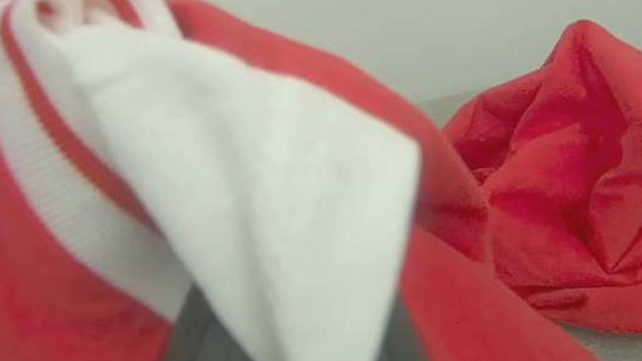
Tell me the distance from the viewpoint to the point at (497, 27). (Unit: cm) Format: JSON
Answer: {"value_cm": 79.6}
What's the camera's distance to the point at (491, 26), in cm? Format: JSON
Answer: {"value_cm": 79.6}
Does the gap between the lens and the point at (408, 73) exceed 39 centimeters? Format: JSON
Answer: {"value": true}
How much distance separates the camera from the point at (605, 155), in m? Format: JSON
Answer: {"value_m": 0.321}
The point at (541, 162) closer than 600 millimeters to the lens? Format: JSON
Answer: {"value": true}
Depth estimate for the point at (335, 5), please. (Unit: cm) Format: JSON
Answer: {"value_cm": 77.7}
